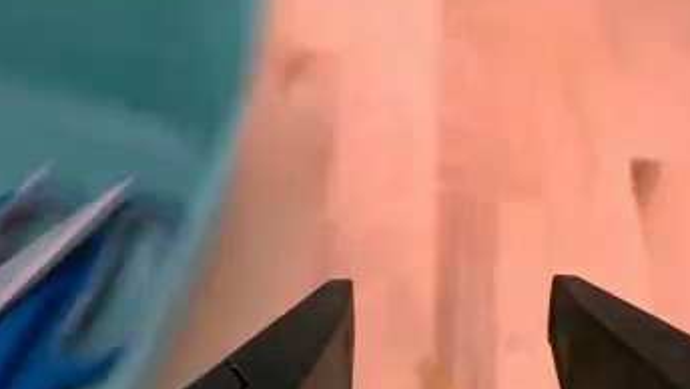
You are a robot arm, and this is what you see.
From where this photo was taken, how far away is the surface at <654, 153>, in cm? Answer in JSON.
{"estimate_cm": 29.9}
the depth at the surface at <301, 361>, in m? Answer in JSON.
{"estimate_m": 0.075}
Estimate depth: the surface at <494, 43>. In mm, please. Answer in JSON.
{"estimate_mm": 329}
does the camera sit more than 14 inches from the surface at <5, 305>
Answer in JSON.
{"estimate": false}
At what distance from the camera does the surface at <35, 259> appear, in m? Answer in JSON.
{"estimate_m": 0.243}
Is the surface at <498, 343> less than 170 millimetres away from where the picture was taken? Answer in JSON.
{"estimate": false}
